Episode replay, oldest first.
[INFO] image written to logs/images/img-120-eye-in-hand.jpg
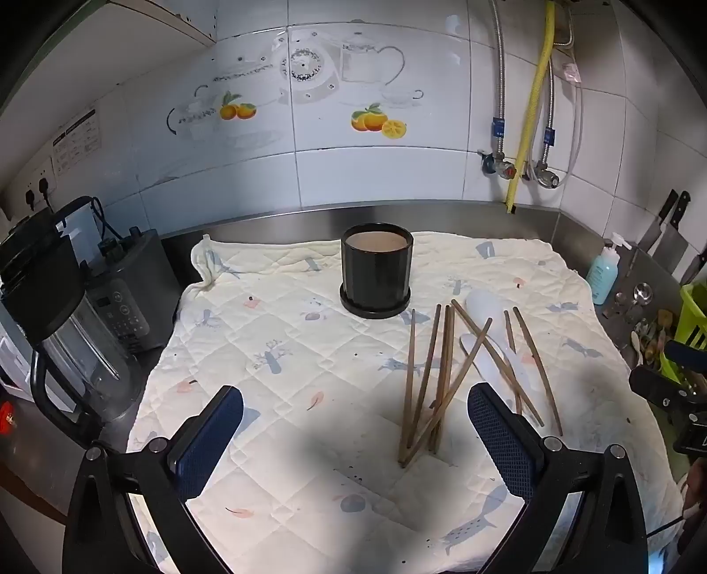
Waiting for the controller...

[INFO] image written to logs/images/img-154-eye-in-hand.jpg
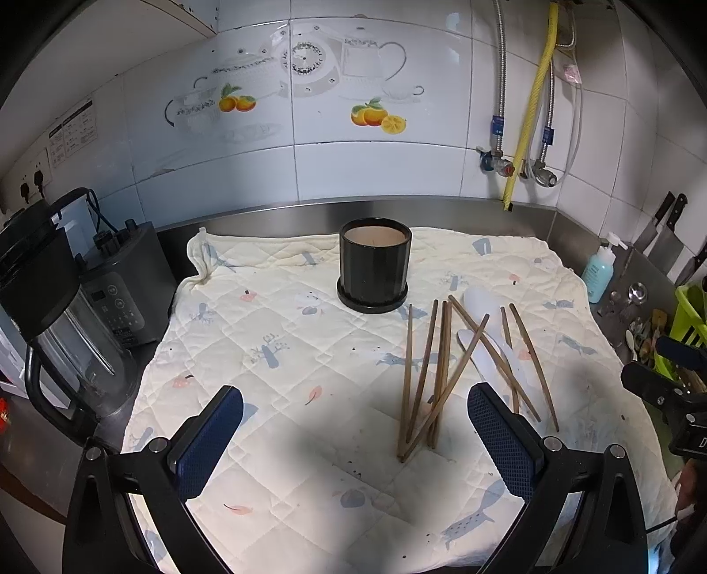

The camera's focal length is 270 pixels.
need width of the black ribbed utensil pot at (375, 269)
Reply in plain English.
Edge to edge, the black ribbed utensil pot at (375, 269) spans 3.8 inches.

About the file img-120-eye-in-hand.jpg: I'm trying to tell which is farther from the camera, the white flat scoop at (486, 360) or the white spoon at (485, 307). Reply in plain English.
For the white flat scoop at (486, 360) versus the white spoon at (485, 307), the deeper object is the white spoon.

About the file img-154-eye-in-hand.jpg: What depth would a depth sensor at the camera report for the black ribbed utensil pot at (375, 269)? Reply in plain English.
The camera sees the black ribbed utensil pot at (375, 269) at a depth of 14.1 inches.

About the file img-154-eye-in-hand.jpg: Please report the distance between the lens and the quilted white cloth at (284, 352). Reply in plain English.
The distance between the lens and the quilted white cloth at (284, 352) is 13.6 inches.

